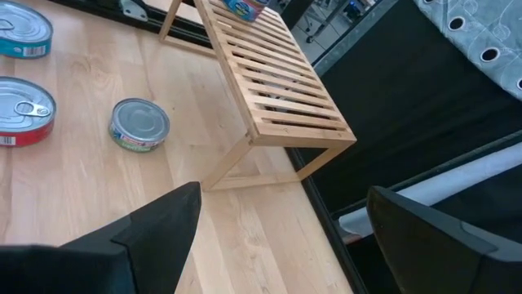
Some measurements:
Prompt: Which direction, right or left, do you sweep the silvery lid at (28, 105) to get it closer to the gripper, as the camera sees it?
Response: right

Prompt: When packing items in order from the camera's right side to its left side, would the gripper be packed before the silvery lid?
Response: yes

